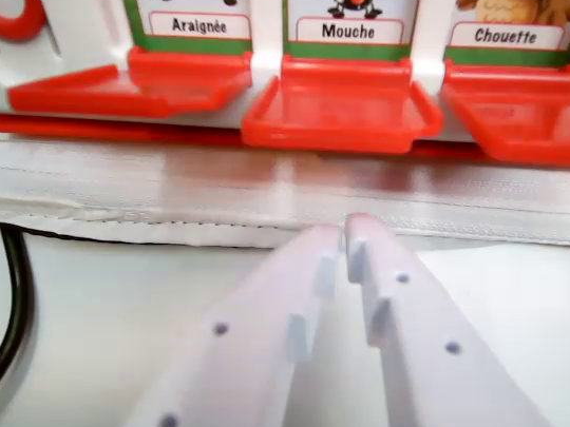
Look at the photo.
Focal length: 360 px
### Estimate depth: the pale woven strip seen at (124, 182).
9.7 cm

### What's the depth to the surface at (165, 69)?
7.5 cm

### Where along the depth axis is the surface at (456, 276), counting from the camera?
9.9 cm

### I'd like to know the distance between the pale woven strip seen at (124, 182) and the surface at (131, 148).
0.9 cm

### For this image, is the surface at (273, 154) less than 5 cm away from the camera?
No

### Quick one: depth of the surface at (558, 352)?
9.4 cm

